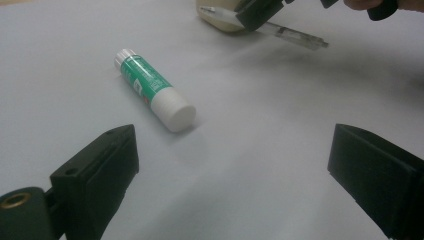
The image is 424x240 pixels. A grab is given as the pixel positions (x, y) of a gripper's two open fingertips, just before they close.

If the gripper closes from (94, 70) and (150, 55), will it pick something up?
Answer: No

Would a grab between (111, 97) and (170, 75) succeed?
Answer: Yes

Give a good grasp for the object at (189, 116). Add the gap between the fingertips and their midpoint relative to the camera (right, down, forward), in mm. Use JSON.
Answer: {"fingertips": [[117, 105], [181, 85]], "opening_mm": 58, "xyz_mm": [-53, -22, 191]}

